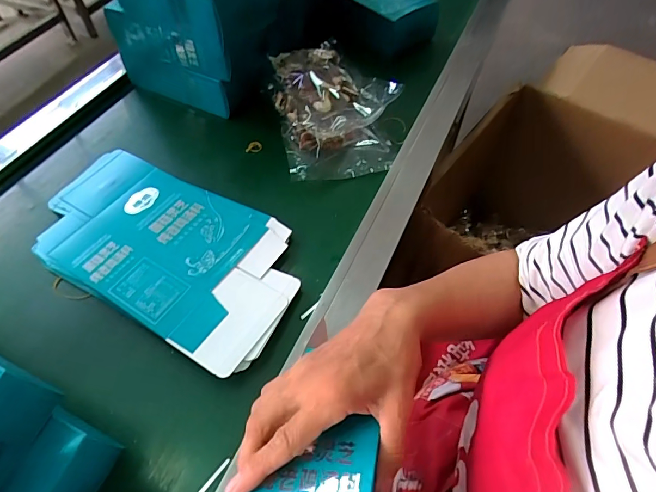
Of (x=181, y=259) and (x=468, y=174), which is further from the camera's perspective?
(x=468, y=174)

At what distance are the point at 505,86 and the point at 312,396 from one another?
1300mm

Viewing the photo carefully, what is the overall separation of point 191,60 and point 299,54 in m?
0.184

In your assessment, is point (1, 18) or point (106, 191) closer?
point (106, 191)

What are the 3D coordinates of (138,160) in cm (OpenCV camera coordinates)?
(-29.9, -13.4, 64.4)

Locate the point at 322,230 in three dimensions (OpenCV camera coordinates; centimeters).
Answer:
(-0.9, -2.2, 59.9)

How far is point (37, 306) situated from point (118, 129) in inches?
12.47

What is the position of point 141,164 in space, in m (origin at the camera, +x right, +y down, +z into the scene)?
(-0.292, -0.128, 0.637)

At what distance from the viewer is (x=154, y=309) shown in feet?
1.638

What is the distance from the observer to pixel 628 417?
215 millimetres

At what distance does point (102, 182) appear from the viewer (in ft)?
2.051

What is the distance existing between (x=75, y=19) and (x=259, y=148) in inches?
61.94

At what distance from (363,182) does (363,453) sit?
1.508 feet

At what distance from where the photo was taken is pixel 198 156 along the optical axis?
2.393 ft

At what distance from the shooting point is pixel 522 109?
93.2cm

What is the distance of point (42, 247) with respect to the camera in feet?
1.796

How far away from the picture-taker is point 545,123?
1.041 metres

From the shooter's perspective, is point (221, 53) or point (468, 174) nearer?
point (221, 53)

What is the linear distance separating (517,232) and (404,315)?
0.993 m

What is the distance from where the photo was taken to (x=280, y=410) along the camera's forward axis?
0.271 meters

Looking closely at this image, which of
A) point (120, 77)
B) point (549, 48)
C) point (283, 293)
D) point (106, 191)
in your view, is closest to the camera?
point (283, 293)

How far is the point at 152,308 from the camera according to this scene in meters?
0.500

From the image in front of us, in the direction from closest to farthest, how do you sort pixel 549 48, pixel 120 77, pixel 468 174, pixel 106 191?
pixel 106 191, pixel 120 77, pixel 468 174, pixel 549 48
